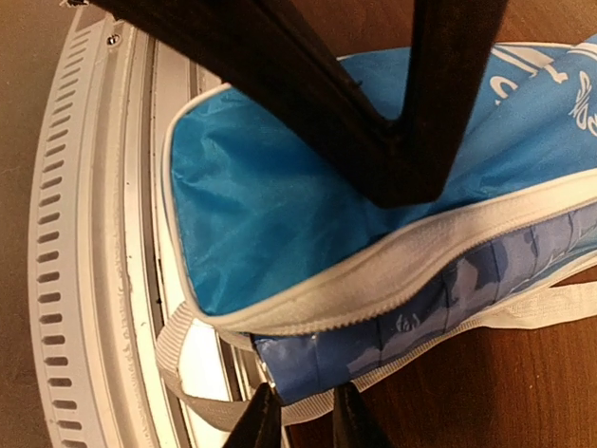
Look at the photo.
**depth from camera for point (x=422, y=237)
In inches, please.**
Looks like 3.0 in.

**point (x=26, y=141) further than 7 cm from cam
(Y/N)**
Y

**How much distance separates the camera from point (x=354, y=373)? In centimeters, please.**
Point (x=354, y=373) sits about 8.1 cm away.

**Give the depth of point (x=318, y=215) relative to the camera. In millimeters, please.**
The camera is 76 mm from point (x=318, y=215).

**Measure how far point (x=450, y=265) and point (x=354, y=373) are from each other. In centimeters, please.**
~4.0 cm

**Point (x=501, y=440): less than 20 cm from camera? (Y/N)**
Y

